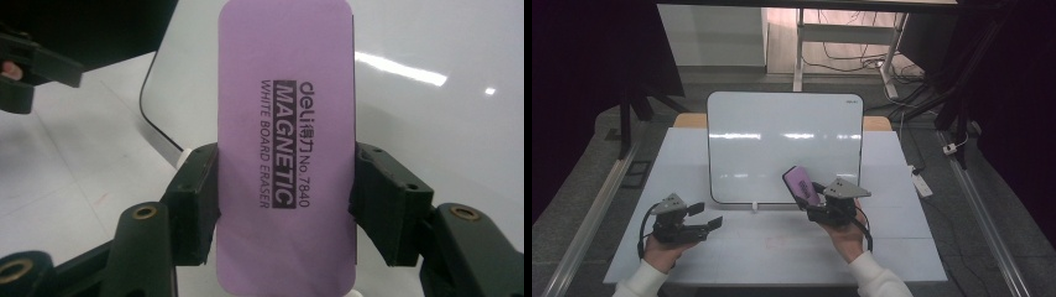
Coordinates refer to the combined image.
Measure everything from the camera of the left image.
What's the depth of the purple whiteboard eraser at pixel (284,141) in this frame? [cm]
I'd say 8.7 cm.
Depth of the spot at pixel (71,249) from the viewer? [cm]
Its depth is about 20.8 cm.
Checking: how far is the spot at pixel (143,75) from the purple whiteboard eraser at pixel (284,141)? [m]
Best guess: 0.415 m.
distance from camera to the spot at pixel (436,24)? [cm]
Maybe 14.6 cm.
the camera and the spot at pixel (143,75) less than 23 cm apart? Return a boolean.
false
